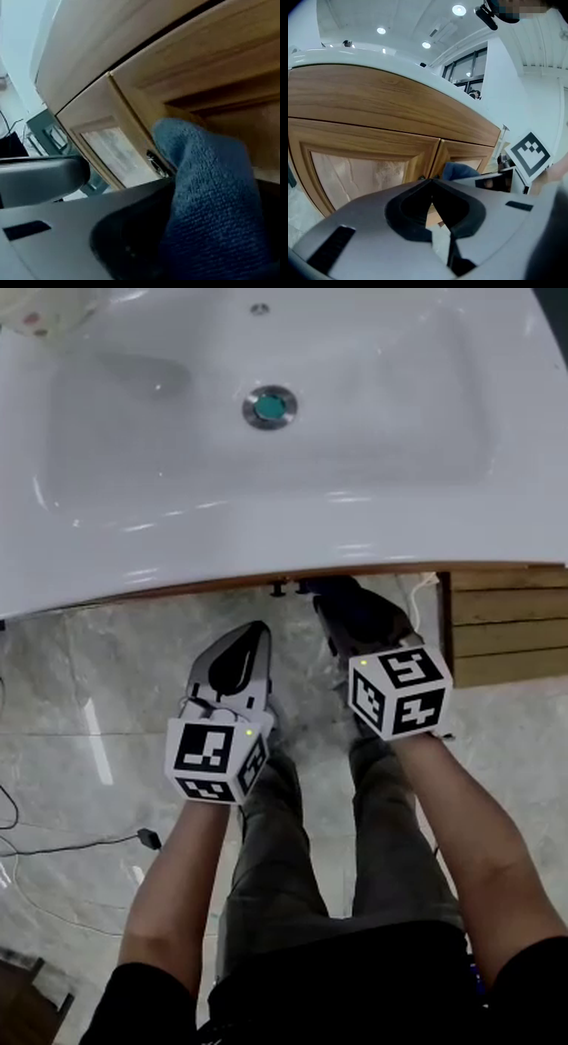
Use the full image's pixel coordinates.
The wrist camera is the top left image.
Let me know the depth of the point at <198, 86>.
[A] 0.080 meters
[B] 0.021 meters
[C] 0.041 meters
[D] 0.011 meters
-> [A] 0.080 meters
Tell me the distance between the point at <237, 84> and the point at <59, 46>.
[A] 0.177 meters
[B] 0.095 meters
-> [A] 0.177 meters
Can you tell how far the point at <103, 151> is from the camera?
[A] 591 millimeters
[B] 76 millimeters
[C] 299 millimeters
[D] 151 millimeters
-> [C] 299 millimeters
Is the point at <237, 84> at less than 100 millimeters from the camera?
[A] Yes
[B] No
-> [A] Yes
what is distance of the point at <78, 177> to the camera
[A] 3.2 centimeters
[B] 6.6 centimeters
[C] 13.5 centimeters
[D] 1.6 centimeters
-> [C] 13.5 centimeters
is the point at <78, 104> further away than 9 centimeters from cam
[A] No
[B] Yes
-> [B] Yes
